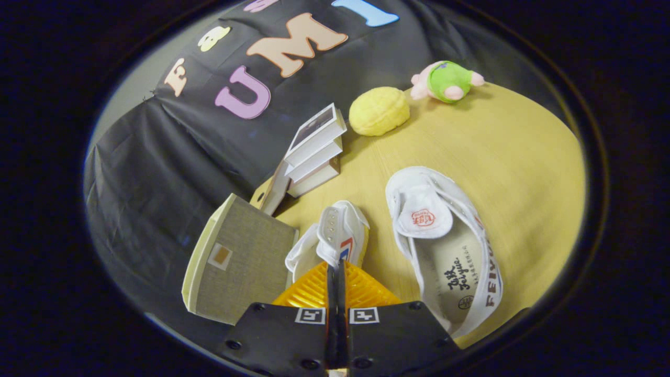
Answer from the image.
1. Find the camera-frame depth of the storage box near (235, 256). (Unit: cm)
The storage box near (235, 256) sits about 23 centimeters away.
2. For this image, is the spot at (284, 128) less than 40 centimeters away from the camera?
no
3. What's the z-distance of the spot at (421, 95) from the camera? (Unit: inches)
12 inches or so.
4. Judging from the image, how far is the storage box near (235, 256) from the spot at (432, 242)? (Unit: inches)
~11 inches
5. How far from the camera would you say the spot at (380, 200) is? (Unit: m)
Roughly 0.28 meters from the viewpoint.
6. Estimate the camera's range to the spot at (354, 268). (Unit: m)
Around 0.12 meters.
